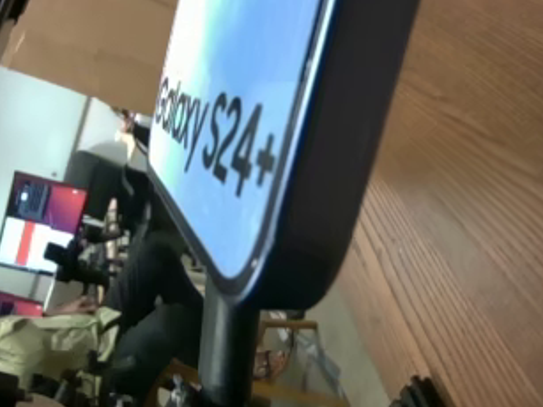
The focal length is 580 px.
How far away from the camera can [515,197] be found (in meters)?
0.50

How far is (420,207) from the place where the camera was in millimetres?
622

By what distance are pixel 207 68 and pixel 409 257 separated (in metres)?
0.57

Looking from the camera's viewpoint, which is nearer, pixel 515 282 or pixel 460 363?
pixel 515 282

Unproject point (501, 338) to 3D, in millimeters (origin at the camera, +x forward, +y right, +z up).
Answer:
(476, 186, -110)

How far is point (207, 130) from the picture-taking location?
0.222ft

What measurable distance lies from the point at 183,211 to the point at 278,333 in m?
2.73

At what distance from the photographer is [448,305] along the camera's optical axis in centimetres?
54.5

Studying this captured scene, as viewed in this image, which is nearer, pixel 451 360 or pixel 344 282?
pixel 451 360

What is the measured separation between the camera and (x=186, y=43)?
0.09 meters

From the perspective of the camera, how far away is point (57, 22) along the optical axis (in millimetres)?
704

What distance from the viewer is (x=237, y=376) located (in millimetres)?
82

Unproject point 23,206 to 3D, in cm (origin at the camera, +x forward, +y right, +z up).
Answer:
(285.7, -126.9, -1.4)

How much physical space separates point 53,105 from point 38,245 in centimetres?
99.0

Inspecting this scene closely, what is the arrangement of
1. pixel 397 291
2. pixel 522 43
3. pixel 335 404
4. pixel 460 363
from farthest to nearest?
1. pixel 335 404
2. pixel 397 291
3. pixel 522 43
4. pixel 460 363

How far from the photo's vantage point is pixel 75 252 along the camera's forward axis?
2.51 meters

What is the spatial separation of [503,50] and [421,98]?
0.400 feet
